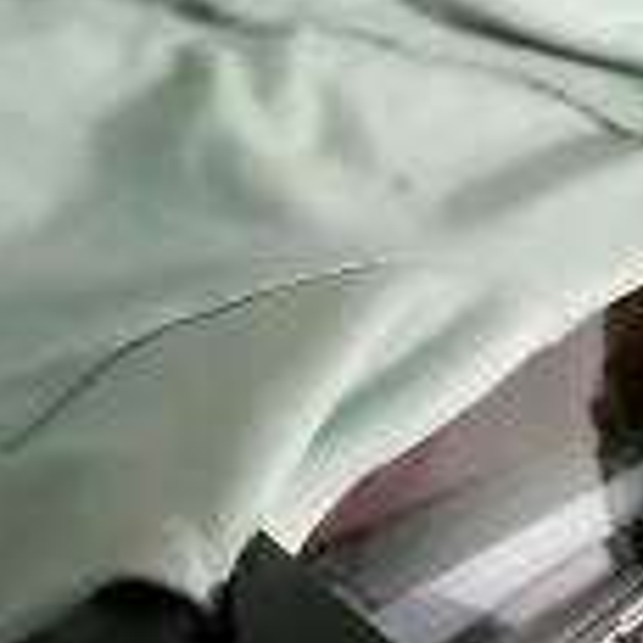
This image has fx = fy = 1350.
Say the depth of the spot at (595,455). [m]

0.809 m

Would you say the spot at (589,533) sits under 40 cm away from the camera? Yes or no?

no

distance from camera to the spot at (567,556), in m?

0.787 m

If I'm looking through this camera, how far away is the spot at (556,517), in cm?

75.6 cm

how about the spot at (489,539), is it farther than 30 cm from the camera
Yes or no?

yes

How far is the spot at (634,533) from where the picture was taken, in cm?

91.5 cm

